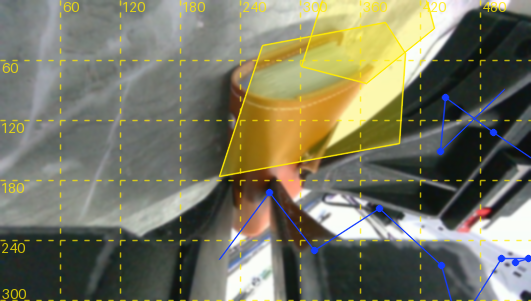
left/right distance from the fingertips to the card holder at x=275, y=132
Right by 1 centimeter.
